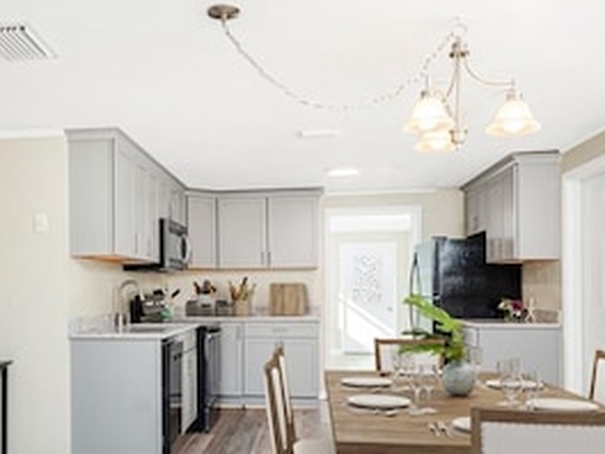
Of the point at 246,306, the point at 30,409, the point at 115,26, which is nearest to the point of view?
the point at 115,26

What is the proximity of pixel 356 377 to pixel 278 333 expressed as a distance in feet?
10.3

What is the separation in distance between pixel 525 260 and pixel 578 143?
0.98 metres

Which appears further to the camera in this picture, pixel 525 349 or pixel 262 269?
pixel 262 269

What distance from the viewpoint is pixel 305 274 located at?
22.7ft

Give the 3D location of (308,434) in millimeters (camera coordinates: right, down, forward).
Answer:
(24, 1690, 4948)

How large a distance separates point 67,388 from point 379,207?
13.3 feet

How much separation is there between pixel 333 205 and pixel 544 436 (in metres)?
5.44

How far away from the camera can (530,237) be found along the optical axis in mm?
5287

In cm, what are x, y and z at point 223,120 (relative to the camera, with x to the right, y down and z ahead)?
(-52, -66, 396)

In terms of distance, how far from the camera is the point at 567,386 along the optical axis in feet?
17.0

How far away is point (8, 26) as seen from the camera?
2.41m

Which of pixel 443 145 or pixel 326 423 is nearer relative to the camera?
pixel 443 145

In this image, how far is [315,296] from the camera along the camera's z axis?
6829 mm

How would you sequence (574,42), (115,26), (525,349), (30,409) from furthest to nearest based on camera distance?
(525,349) > (30,409) > (574,42) > (115,26)

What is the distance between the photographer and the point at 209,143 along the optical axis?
4.57 meters

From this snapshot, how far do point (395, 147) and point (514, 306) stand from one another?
190 centimetres

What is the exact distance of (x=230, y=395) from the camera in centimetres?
628

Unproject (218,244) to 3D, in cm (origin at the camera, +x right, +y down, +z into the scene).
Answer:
(-93, 20, 662)

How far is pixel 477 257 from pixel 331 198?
1723 mm

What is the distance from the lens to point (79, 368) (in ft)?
12.9

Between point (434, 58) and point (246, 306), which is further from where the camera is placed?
point (246, 306)

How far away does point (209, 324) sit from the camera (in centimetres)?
611
